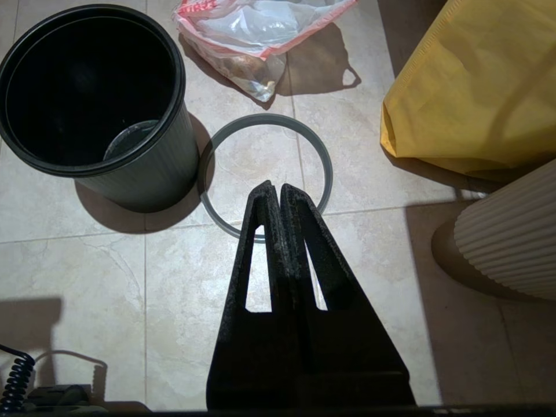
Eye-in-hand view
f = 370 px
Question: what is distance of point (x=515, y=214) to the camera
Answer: approx. 46.7 centimeters

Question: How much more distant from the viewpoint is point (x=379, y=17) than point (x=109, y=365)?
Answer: approx. 20.1 centimeters

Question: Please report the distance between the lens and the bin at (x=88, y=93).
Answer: approx. 60.8 centimeters

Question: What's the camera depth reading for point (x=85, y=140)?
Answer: approx. 64.5 centimeters

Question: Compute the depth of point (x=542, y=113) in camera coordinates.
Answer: approx. 48.1 centimeters

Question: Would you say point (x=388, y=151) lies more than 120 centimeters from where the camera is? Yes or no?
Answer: no

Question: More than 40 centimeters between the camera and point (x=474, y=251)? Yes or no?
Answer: yes

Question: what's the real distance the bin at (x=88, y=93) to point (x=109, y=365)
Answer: approx. 46.7 centimeters

